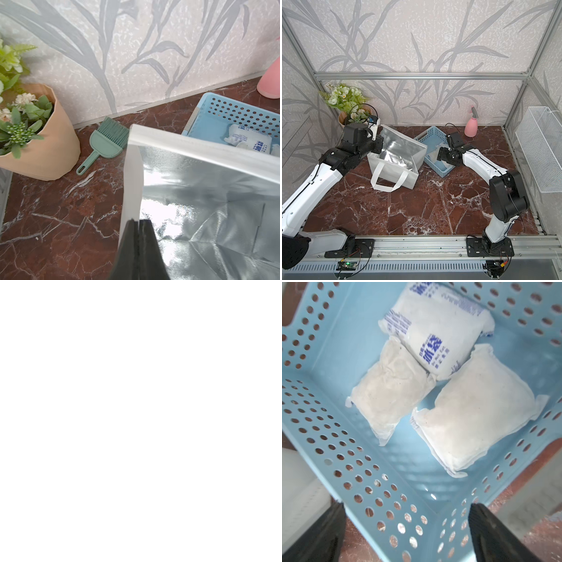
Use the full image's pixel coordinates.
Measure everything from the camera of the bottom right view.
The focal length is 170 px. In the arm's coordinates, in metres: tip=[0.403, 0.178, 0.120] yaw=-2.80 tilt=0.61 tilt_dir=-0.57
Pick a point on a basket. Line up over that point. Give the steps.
Basket: pixel (318, 423)
Going straight down, the gripper lands at: (444, 462)
Offset right in the picture ≈ -0.139 m
Offset up in the picture ≈ 0.040 m
Picture right, in the arm's axes = (cos(yaw), sin(yaw)) = (cos(-2.80), sin(-2.80)) = (-0.942, -0.335)
Picture up, in the arm's axes = (-sin(yaw), cos(yaw)) = (0.335, -0.942)
Move = offset right * picture right + offset up * picture up = -0.139 * (-0.942, -0.335) + 0.040 * (0.335, -0.942) = (0.144, 0.009) m
New position = tip + move = (0.403, 0.178) + (0.144, 0.009) = (0.547, 0.187) m
Distance to move = sqrt(0.144^2 + 0.009^2) = 0.144 m
Lined up before moving (within 0.02 m)? 0.144 >= 0.02, so no
